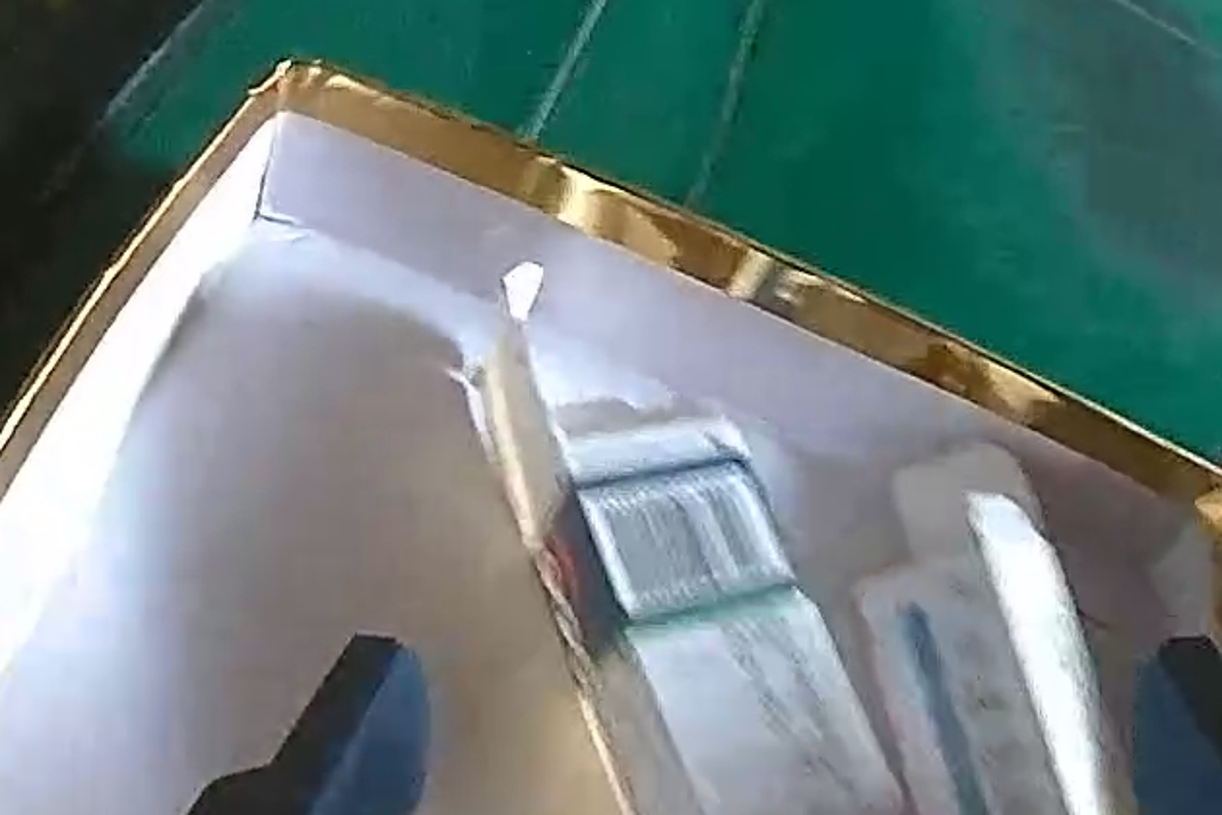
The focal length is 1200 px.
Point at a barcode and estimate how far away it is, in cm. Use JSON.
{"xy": [689, 536], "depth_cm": 19.6}
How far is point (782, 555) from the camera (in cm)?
20.2
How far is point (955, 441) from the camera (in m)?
0.252
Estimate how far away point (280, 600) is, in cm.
19.3
